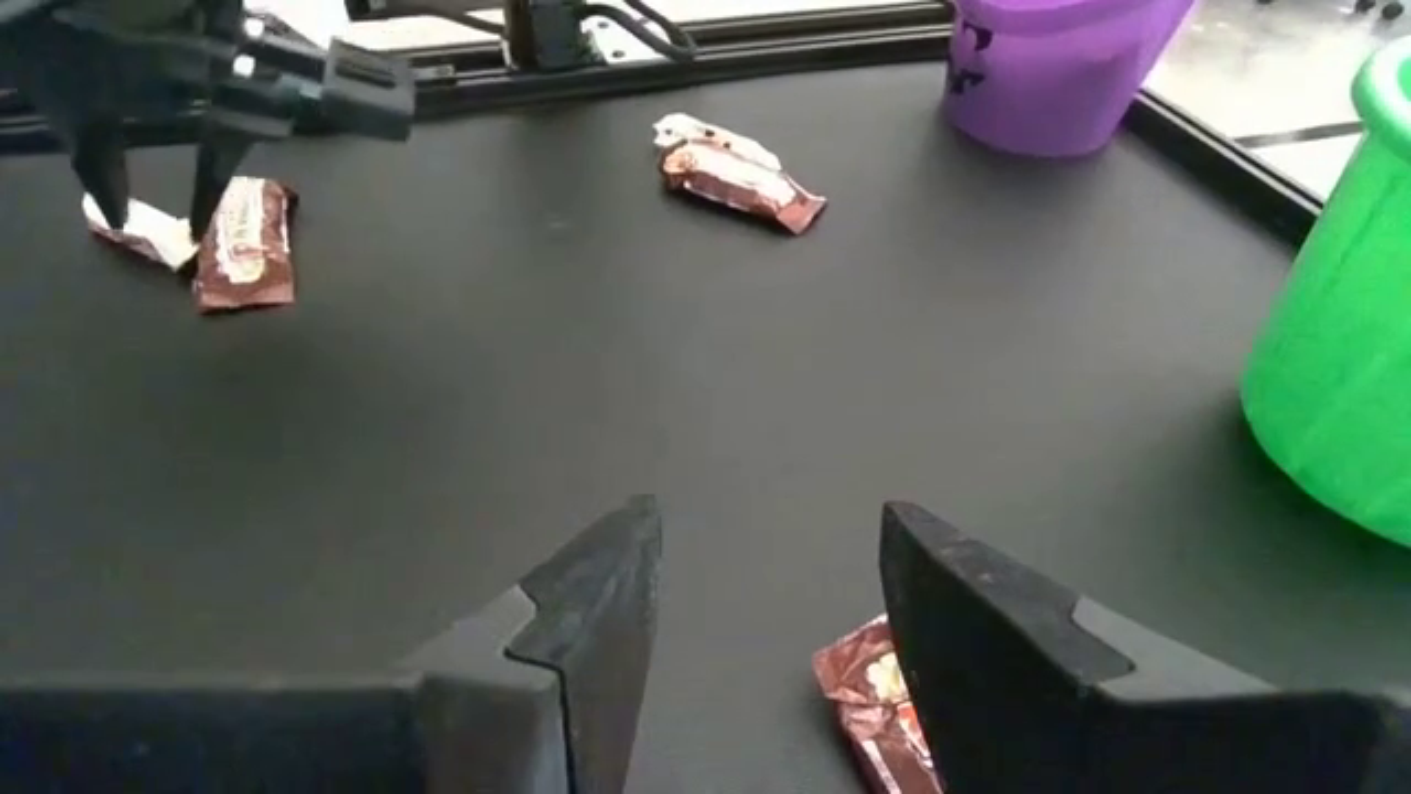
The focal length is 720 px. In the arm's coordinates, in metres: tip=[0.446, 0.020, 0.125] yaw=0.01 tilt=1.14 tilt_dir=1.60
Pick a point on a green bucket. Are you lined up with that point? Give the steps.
Green bucket: at (1326, 393)
Where the gripper would land if lowered straight down: (769, 791)
Error right in the image ≈ 0.202 m
Error up in the image ≈ 0.114 m
Image right, in the arm's axes = (cos(yaw), sin(yaw)) = (cos(0.01), sin(0.01)) = (1.000, 0.010)
Image up, in the arm's axes = (-sin(yaw), cos(yaw)) = (-0.010, 1.000)
Move = error right × image right + error up × image up = 0.202 × (1.000, 0.010) + 0.114 × (-0.010, 1.000) = (0.201, 0.116) m
Goal = tip + move = (0.446, 0.020) + (0.201, 0.116) = (0.647, 0.136) m
Distance to move = √(0.201² + 0.116²) = 0.232 m
Lined up (within 0.02 m)? 0.232 ≥ 0.02, so no
